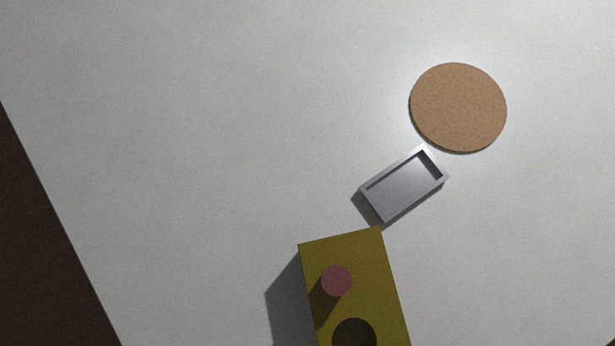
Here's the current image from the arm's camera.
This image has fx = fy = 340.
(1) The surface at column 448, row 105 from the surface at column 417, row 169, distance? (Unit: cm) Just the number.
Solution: 7.9
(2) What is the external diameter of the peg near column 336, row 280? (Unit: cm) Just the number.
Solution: 2.2
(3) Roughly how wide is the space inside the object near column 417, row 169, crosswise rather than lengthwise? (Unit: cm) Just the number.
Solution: 3.3
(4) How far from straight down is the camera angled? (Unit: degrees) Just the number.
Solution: 18
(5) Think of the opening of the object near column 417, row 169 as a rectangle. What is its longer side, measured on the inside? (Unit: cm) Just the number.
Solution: 6.9
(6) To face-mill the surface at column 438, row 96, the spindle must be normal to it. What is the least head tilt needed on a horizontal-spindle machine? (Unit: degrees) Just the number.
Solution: 90
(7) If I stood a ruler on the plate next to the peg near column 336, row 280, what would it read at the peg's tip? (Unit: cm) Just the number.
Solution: 2.7
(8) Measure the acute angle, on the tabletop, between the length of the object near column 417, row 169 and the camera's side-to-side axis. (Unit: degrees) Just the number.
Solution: 34
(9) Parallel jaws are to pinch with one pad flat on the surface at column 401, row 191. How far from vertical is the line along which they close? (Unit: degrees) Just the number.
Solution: 0
